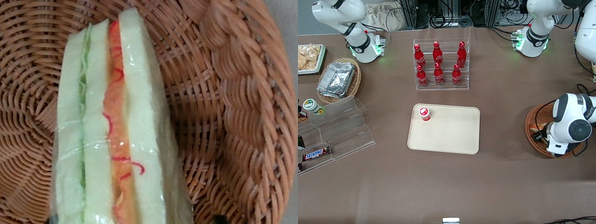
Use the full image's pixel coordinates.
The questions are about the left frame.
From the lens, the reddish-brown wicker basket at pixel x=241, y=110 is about 16.4 cm away.
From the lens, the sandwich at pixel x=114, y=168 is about 13.3 cm away.
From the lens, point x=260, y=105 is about 14.7 cm away.
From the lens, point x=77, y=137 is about 14.3 cm away.
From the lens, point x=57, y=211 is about 13.7 cm away.
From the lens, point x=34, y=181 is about 24.6 cm away.
